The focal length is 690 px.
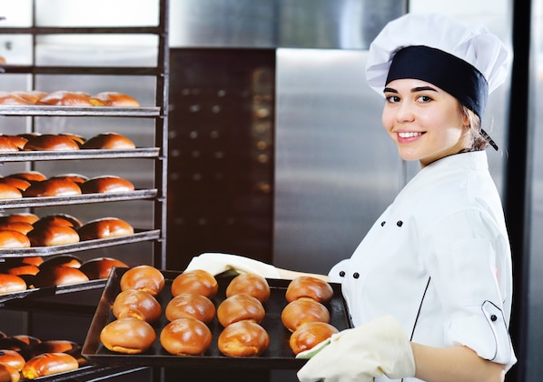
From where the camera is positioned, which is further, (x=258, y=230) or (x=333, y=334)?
(x=258, y=230)

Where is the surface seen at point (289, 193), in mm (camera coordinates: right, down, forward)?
(96, 12, 3736)

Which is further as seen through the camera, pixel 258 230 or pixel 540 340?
pixel 258 230

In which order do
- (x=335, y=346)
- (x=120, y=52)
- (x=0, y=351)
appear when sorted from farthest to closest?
(x=120, y=52)
(x=0, y=351)
(x=335, y=346)

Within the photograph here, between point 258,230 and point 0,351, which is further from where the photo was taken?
point 258,230

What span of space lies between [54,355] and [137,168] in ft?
5.61

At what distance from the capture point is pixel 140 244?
3.84 metres

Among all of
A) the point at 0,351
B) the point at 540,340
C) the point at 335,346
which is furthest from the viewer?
the point at 540,340

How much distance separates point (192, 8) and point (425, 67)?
2334 mm

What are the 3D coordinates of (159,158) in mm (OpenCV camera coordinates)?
(-424, -122, 2611)

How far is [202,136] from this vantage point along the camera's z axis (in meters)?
3.92

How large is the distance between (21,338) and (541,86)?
2521 millimetres

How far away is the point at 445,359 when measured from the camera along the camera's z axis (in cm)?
140

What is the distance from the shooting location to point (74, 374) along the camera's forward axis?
223cm

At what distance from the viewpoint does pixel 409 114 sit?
5.42ft

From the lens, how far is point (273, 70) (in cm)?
385

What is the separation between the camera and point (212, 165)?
155 inches

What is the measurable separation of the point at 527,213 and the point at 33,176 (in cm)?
230

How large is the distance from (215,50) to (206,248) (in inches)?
44.1

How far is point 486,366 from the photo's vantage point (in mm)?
1423

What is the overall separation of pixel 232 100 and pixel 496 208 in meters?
2.47

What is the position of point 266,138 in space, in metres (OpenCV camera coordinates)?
(-0.03, -0.30, 3.92)

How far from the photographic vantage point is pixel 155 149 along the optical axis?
2576 mm
